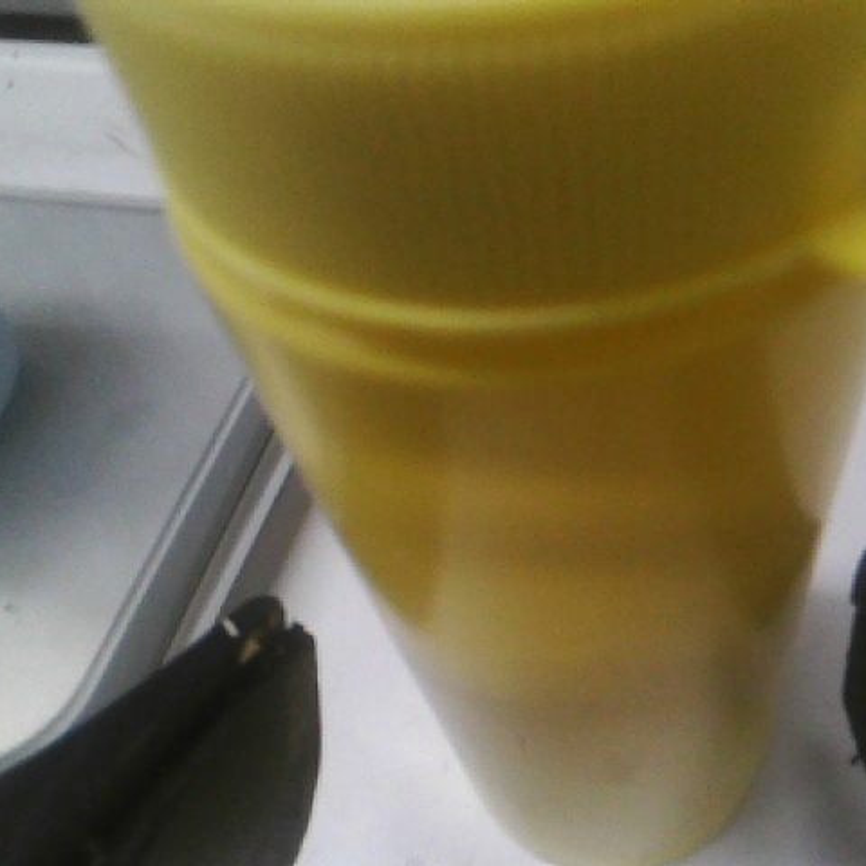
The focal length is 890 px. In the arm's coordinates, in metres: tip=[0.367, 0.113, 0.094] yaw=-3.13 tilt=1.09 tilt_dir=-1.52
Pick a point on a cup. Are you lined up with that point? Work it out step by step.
Cup: at (549, 266)
Going straight down, the gripper lands at: (580, 656)
Error right in the image ≈ 0.003 m
Error up in the image ≈ -0.004 m
Image right, in the arm's axes = (cos(yaw), sin(yaw)) = (cos(-3.13), sin(-3.13)) = (-1.000, -0.012)
Image up, in the arm's axes = (-sin(yaw), cos(yaw)) = (0.012, -1.000)
Move = error right · image right + error up · image up = 0.003 · (-1.000, -0.012) + (-0.004) · (0.012, -1.000) = (-0.003, 0.004) m
New position = tip + move = (0.367, 0.113) + (-0.003, 0.004) = (0.364, 0.117) m
Length of the move = √((-0.003)² + 0.004²) = 0.005 m
Lined up (within 0.02 m)? 0.005 < 0.02, so yes
